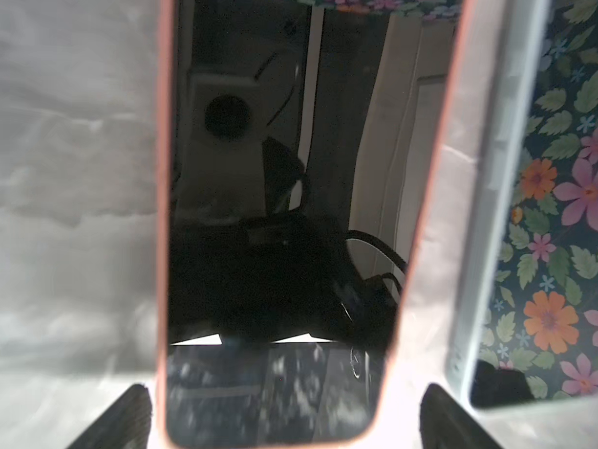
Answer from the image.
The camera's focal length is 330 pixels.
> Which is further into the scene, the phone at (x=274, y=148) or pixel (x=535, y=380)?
Pixel (x=535, y=380)
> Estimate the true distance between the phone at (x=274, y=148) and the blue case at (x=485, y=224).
About 0.075m
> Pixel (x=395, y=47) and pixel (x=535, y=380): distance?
About 0.133m
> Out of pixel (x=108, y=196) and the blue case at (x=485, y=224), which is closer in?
Pixel (x=108, y=196)
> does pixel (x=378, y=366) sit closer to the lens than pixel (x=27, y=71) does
No
